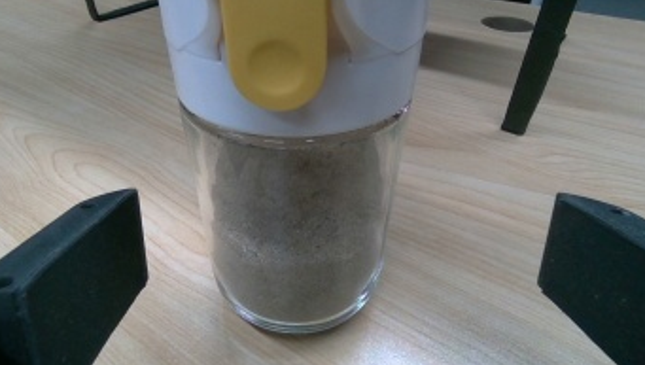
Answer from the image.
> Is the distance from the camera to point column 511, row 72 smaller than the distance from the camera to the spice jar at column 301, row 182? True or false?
false
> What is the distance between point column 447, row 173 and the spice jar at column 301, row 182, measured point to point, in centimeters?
14.1 cm
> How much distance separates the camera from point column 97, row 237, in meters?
0.074 m
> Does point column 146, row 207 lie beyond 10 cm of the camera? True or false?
true
